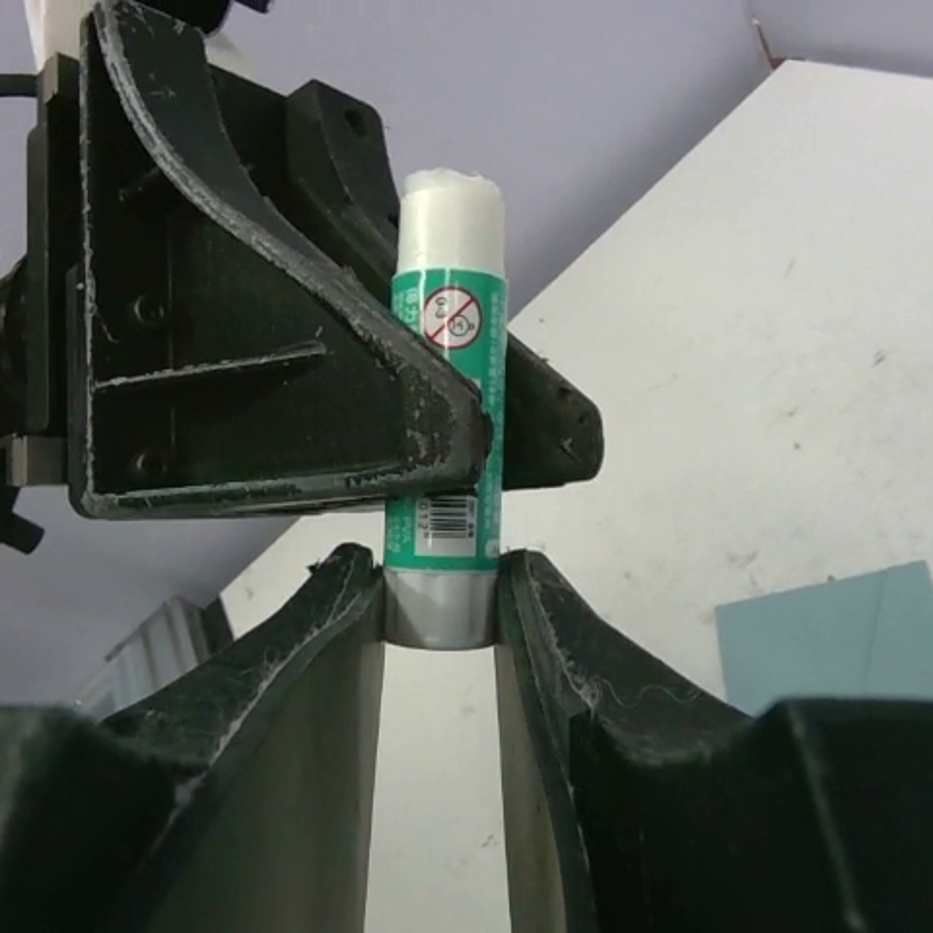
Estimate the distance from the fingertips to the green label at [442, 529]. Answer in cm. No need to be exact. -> 2 centimeters
